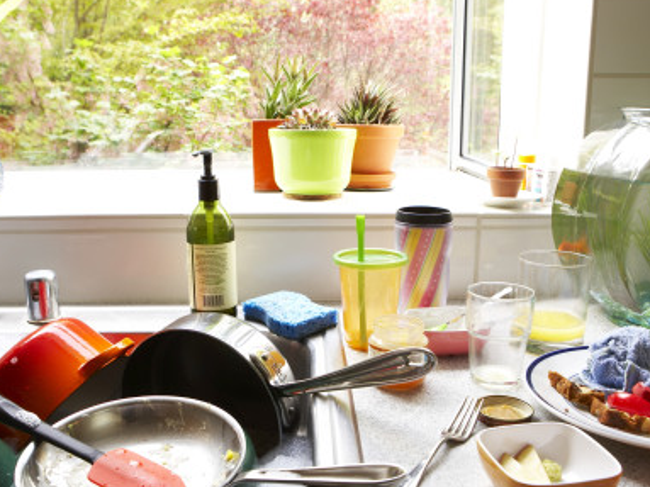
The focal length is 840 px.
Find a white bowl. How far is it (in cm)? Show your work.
Location: (559, 448)
Opposite edges: (477, 450), (616, 484)
Size in pixels = sqrt((616 - 477)^2 + (484 - 450)^2) = 143 px
Real size ≈ 11.1 cm
Depth = focal length * real size / size in pixels = 840 * 11.1 / 143 = 65.2 cm
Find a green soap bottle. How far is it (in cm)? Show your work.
Location: (211, 248)
Opposite edges: (206, 150), (214, 311)
Size in pixels = sqrt((214 - 206)^2 + (311 - 150)^2) = 161 px
Real size ≈ 18.8 cm
Depth = focal length * real size / size in pixels = 840 * 18.8 / 161 = 98.1 cm
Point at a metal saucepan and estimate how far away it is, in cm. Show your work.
Location: (173, 448)
Opposite edges: (17, 462), (401, 469)
Size in pixels = sqrt((401 - 17)^2 + (469 - 462)^2) = 384 px
Real size ≈ 35.4 cm
Depth = focal length * real size / size in pixels = 840 * 35.4 / 384 = 77.4 cm
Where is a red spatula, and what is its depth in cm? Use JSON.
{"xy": [104, 469], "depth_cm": 71.2}
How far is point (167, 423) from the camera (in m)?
0.81
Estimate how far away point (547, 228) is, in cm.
109.5
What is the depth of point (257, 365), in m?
0.81
